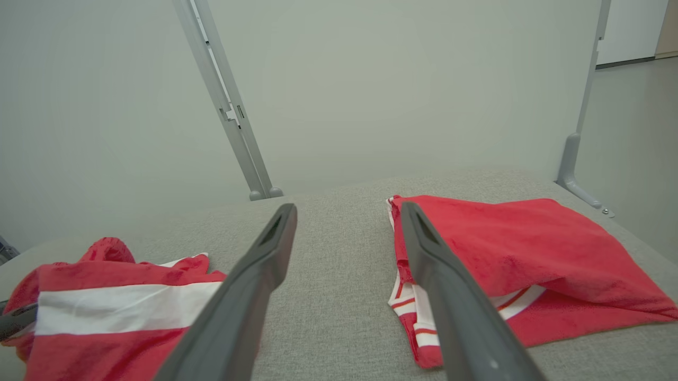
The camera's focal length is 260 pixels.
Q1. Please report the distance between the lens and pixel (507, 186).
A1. 39.7 cm

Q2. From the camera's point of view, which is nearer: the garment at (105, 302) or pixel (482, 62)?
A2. The garment at (105, 302)

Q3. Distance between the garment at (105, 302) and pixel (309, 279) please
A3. 17.8 cm

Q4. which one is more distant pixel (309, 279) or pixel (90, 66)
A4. Pixel (90, 66)

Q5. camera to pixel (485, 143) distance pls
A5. 78.2 cm

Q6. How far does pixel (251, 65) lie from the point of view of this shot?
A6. 67.5 cm

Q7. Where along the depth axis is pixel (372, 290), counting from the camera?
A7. 26.3 cm

